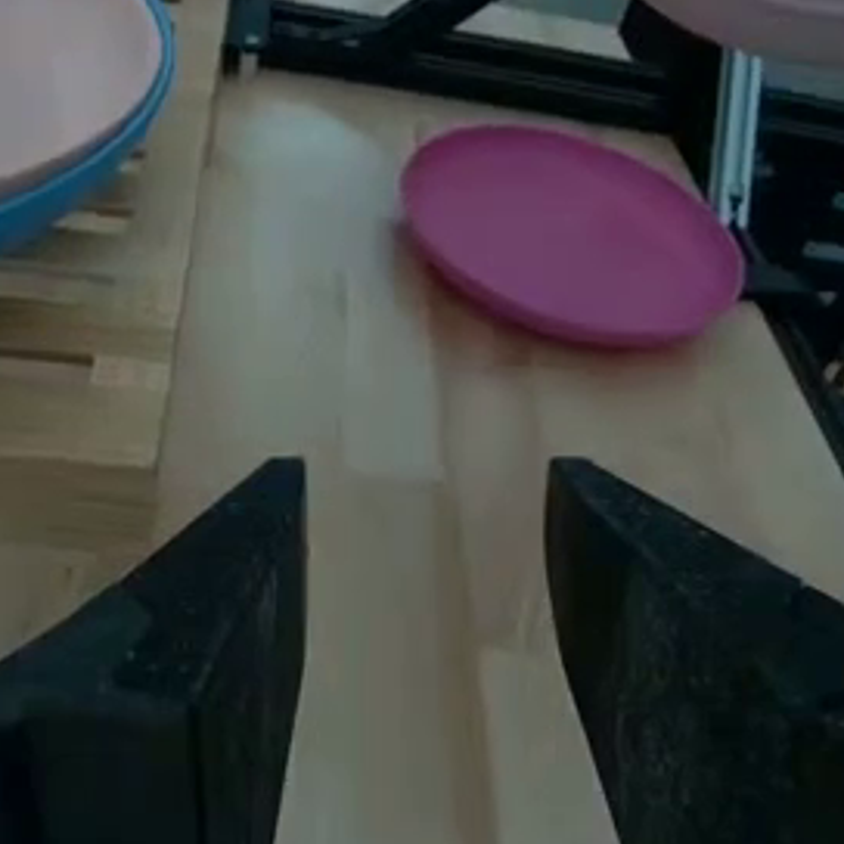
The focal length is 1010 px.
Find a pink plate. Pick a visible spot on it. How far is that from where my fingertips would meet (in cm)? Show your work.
Where the fingertips would meet: pixel (445, 516), depth ≈ 11.0 cm
Pink plate: pixel (563, 231), depth ≈ 59.7 cm
Forward = object depth - fingertip depth = 59.7 - 11.0 = 48.7 cm
Right of the fingertips ≈ 11.5 cm
Down from the fingertips ≈ -8.4 cm
Straight-line distance = √(forward² + right² + down²) = √(48.7² + 11.5² + (-8.4)²) = 50.7 cm
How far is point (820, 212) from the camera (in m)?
0.769
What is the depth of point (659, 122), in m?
0.727
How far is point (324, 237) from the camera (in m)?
0.544
